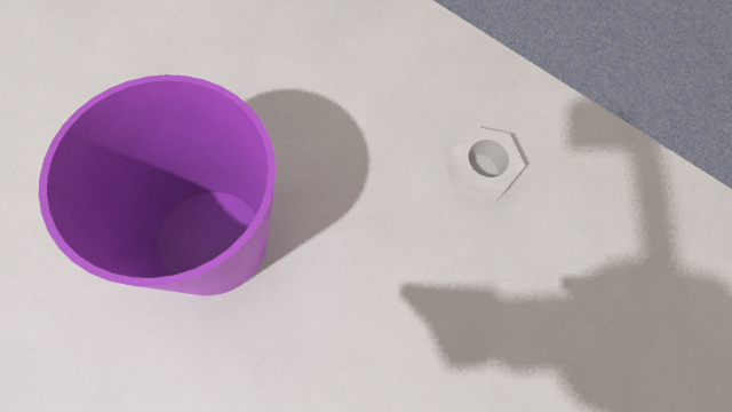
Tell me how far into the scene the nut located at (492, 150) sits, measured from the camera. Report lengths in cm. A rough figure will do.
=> Its depth is about 32 cm.
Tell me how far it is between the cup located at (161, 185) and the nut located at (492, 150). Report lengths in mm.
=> Approximately 194 mm.
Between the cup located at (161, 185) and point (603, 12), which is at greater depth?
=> Point (603, 12) is farther.
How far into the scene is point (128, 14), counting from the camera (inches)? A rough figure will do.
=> 13 in.
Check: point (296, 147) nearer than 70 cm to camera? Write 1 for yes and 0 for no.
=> 1
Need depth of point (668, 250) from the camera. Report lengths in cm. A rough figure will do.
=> Around 31 cm.
